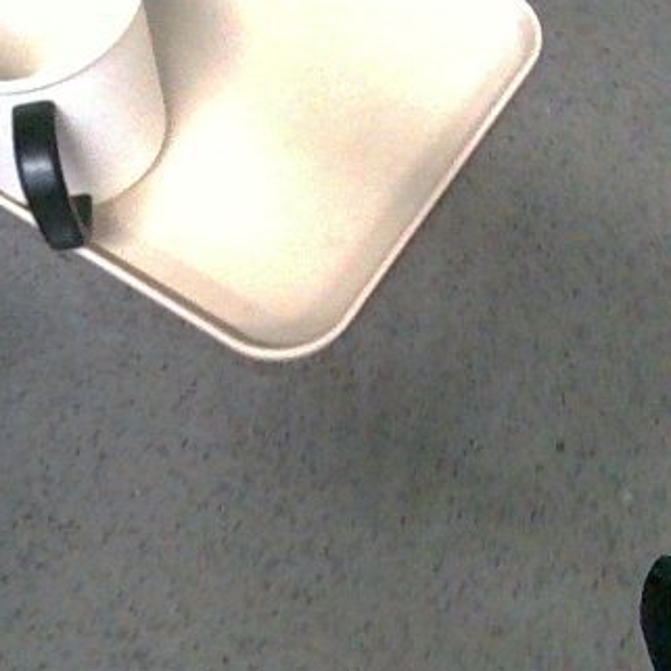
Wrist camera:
[INFO] the mug near 17,7 L/R of the jaws: left
[INFO] the mug near 17,7 offset above or below gripper aim (wrist camera): up: 0.037 m
[INFO] remaining gripper advance to the mug near 17,7: 0.296 m
